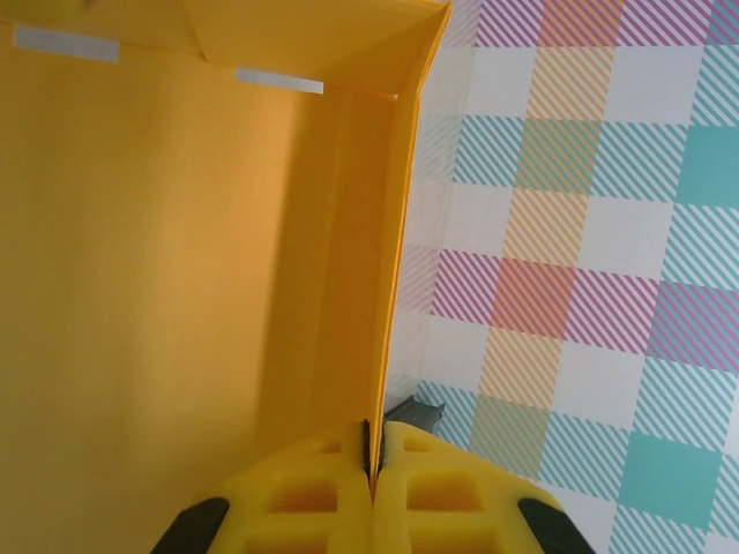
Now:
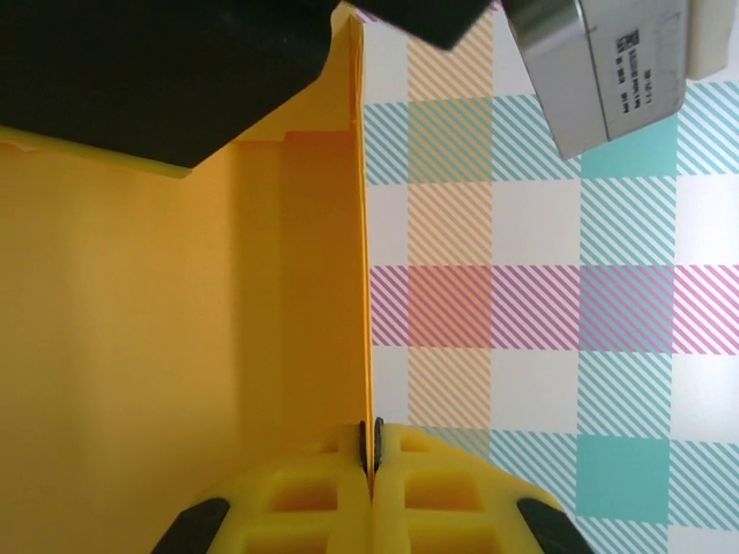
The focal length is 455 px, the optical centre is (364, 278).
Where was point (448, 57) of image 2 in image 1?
[568, 83]
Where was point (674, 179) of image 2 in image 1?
out of view
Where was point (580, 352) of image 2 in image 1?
[646, 358]
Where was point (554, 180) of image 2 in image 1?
[648, 201]
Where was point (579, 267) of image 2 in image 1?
[658, 281]
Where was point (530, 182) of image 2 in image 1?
[625, 200]
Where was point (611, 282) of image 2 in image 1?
[687, 299]
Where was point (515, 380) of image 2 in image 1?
[581, 372]
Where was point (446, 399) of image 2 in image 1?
[515, 378]
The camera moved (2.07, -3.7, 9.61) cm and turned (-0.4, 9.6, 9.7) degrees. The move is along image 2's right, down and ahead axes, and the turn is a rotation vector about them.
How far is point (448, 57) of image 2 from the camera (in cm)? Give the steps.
Same point in image 1: (568, 83)
Lens distortion: small
Without the rotation = (568, 83) rotated by (0.4, -9.6, -9.7) degrees = (449, 66)
Shift in y = 66 − 57 = 9 px, too small to triangulate
Depth by eye ≈ 47.1 cm
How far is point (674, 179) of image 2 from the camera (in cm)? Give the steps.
Same point in image 1: out of view, so can't triangulate
Depth by eye ≈ 43.7 cm
